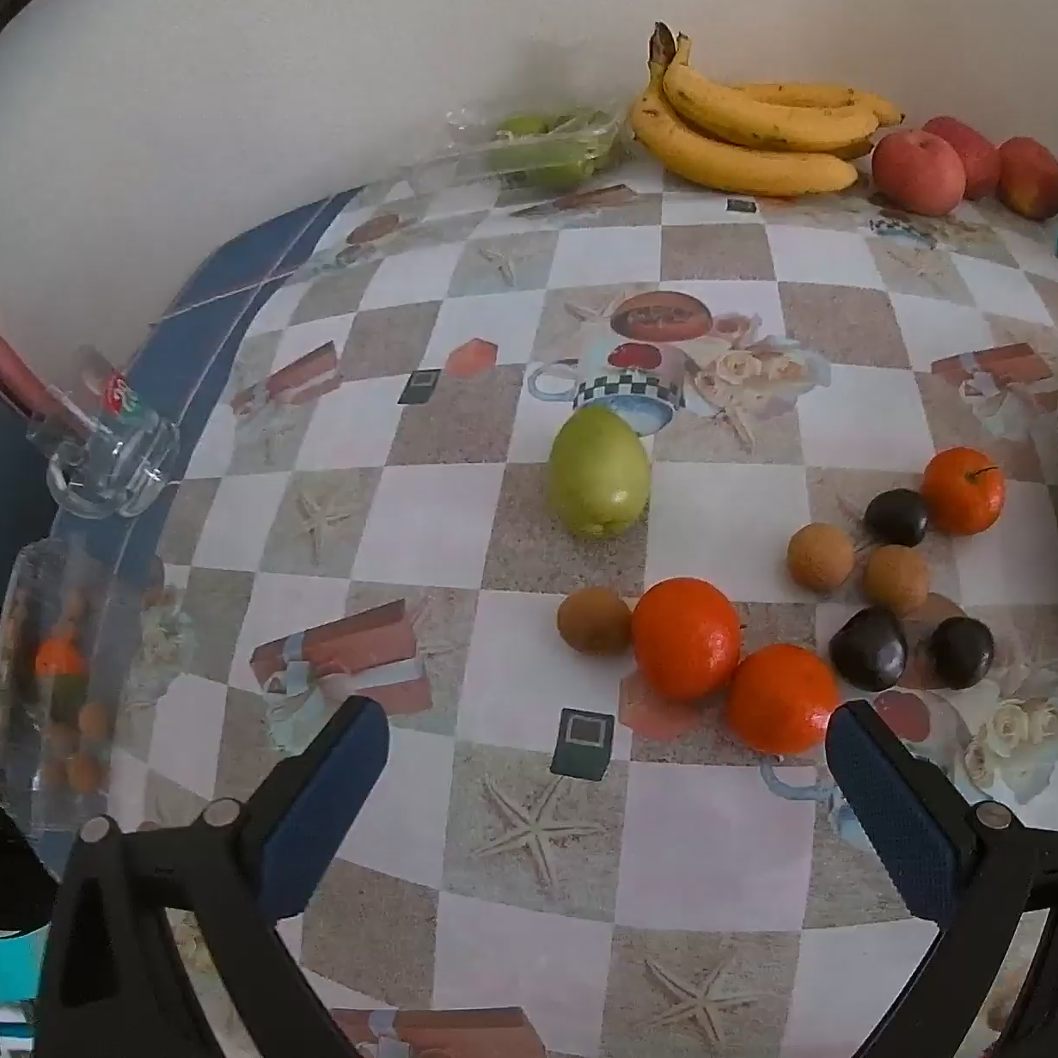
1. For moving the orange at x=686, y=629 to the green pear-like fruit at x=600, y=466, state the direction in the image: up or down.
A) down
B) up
B
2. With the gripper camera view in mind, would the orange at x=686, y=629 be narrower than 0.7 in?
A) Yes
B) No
B
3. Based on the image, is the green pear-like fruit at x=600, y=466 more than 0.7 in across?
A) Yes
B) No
A
